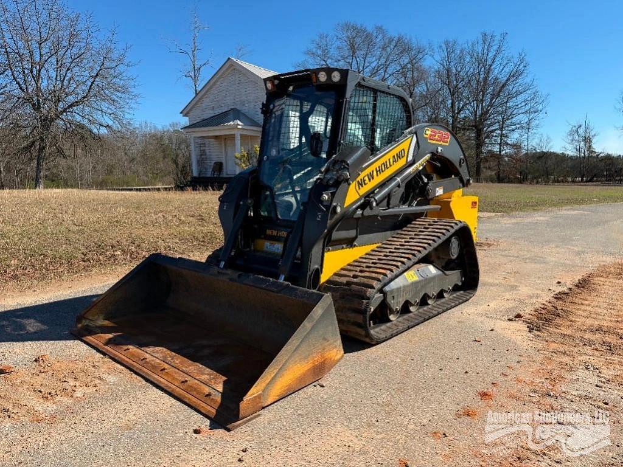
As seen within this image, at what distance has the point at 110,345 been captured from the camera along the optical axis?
4.39 m

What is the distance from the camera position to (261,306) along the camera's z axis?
4305mm

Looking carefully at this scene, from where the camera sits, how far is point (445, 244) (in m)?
6.05

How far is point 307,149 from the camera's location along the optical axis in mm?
5199

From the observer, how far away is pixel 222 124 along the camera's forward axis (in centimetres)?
2241

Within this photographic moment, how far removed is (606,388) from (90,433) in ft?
12.4

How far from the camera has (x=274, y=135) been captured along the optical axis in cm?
550

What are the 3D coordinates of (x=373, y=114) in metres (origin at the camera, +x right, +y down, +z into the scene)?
(0.69, -1.32, 5.37)

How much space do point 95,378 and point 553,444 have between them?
11.0 feet

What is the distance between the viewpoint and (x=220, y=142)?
25562 mm

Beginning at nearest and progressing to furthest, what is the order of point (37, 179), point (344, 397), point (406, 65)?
point (344, 397), point (37, 179), point (406, 65)

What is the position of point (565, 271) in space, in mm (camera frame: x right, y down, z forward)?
(4198, 628, 7977)

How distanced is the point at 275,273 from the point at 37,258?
5.21 meters

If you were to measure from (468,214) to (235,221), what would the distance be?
12.0 ft

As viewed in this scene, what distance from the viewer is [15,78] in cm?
2131

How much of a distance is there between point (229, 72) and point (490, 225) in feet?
53.2

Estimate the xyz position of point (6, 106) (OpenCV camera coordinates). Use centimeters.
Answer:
(-1318, -550, 2084)

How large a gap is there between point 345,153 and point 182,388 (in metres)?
2.60

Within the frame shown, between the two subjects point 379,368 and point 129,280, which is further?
point 129,280

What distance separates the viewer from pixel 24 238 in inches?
344

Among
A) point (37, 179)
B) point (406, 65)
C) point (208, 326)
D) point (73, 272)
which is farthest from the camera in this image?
point (406, 65)

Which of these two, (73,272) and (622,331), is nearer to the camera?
(622,331)

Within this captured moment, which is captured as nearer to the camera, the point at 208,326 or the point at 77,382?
the point at 77,382
